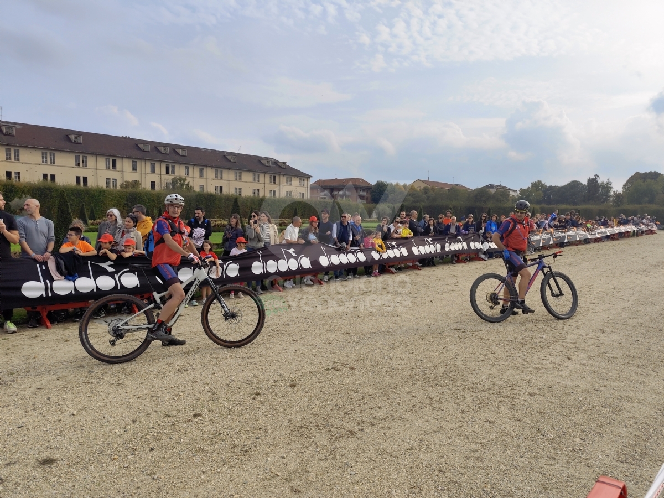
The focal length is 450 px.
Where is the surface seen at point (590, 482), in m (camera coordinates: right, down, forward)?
(1.73, 1.56, 3.01)

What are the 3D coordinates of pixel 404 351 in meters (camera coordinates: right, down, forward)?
(0.94, 1.32, 5.82)

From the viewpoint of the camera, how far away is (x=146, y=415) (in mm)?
3934

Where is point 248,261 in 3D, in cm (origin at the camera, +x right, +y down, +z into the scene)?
(-181, 27, 980)

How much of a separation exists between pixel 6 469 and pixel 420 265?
43.3 ft

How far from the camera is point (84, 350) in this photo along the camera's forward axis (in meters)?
5.63

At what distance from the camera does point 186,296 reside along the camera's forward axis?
18.7 ft

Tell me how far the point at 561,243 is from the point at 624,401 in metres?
22.9

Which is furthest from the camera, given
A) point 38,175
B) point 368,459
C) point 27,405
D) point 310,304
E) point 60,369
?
point 38,175

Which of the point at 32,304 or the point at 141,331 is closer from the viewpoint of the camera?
the point at 141,331

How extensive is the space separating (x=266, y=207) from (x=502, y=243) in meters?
24.7

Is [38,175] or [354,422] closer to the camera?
[354,422]

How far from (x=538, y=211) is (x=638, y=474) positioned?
52312 mm

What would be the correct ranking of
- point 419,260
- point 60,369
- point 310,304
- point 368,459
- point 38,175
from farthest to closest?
point 38,175 → point 419,260 → point 310,304 → point 60,369 → point 368,459

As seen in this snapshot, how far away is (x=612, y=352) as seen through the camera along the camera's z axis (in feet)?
19.0

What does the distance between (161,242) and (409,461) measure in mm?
3988

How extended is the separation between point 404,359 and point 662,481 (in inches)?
132

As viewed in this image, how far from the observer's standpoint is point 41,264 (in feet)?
23.9

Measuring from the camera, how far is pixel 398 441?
353 cm

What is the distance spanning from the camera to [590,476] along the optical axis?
3068mm

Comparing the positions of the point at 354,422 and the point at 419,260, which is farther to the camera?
the point at 419,260

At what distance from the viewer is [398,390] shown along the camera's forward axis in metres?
4.52

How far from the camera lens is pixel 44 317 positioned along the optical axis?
7285mm
